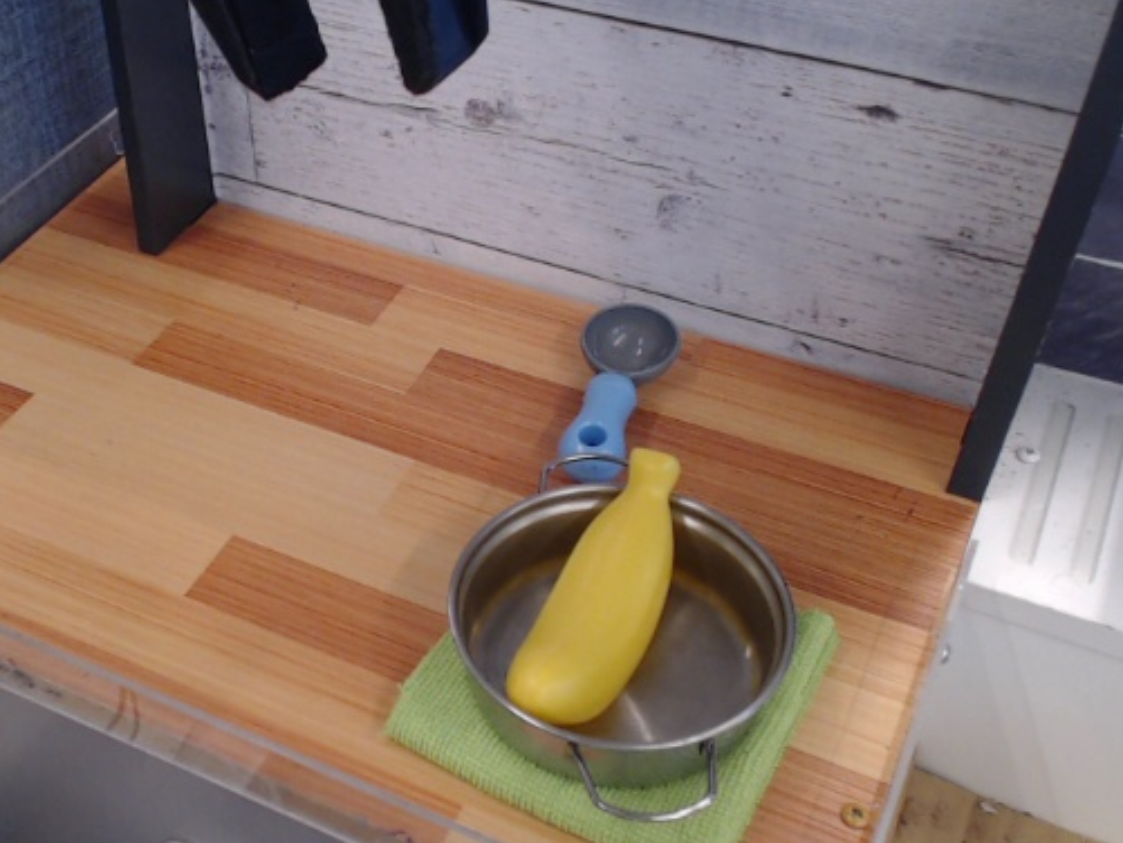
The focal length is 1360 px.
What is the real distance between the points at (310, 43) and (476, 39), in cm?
5.7
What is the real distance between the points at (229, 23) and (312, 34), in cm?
2.9
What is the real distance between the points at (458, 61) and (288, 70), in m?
0.056
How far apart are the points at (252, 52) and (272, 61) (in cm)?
0.7
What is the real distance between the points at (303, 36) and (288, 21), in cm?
0.7
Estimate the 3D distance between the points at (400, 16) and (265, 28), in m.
0.057
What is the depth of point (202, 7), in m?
0.352
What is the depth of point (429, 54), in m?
0.320
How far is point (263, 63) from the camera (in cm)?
36.0
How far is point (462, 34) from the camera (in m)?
0.333
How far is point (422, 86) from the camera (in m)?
0.328
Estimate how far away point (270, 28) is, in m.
0.360
